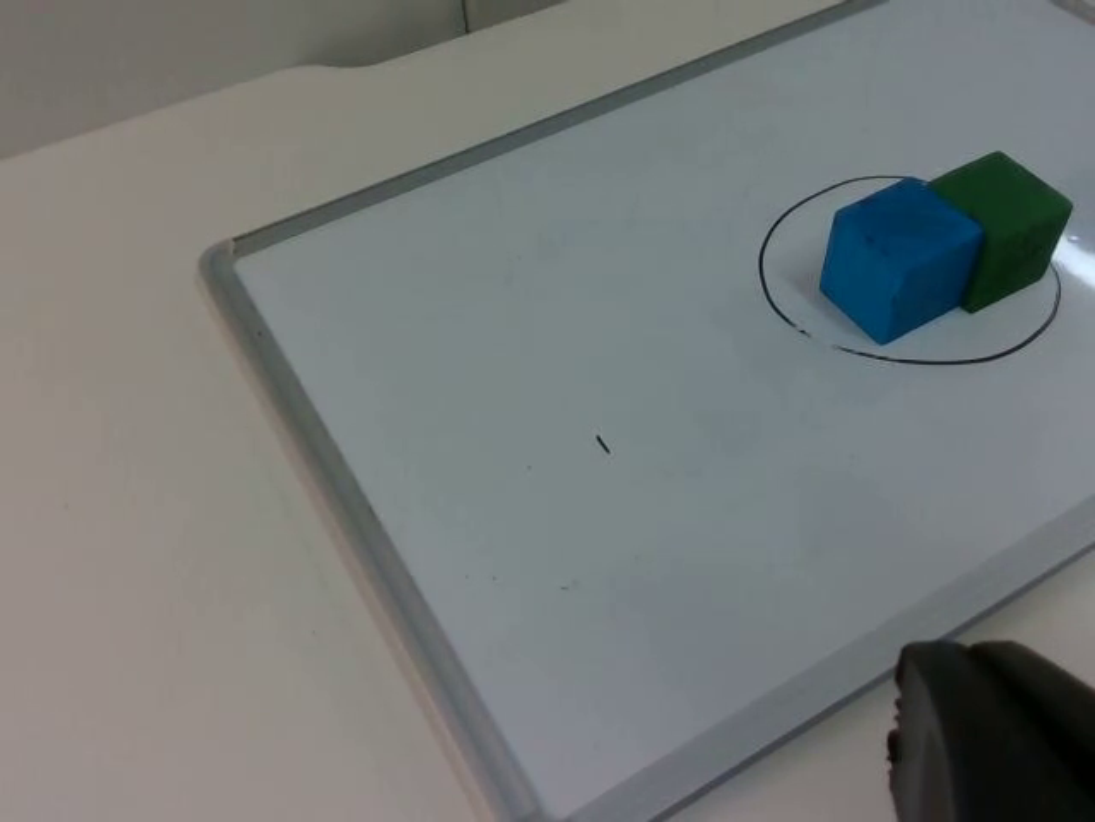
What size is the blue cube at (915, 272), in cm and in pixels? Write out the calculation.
True size ≈ 7.6 cm
Endpoints: (844, 207), (954, 308)
Size in pixels = √((954 - 844)² + (308 - 207)²) = 149 px
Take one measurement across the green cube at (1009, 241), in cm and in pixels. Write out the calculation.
True size ≈ 6.6 cm
Endpoints: (971, 164), (1031, 283)
Size in pixels = √((1031 - 971)² + (283 - 164)²) = 133 px
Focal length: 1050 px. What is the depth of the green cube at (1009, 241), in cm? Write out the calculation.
Distance from the camera = focal length · true size / size in pixels = 1050 · 6.6 / 133 = 52.1 cm
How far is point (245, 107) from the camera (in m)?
0.690
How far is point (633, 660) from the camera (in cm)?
41.4
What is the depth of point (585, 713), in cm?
40.1
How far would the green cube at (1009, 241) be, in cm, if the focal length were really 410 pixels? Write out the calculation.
Distance from the camera = focal length · true size / size in pixels = 410 · 6.6 / 133 = 20.3 cm
